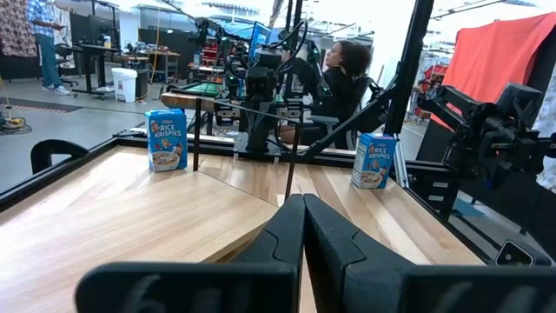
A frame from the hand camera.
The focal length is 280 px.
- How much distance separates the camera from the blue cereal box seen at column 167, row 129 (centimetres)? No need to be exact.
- The blue cereal box seen at column 167, row 129 sits about 59 centimetres away.
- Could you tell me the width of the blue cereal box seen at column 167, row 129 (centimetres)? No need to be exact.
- Around 8 centimetres, I'd say.
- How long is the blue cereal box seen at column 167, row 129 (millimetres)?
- Somewhere around 133 millimetres.
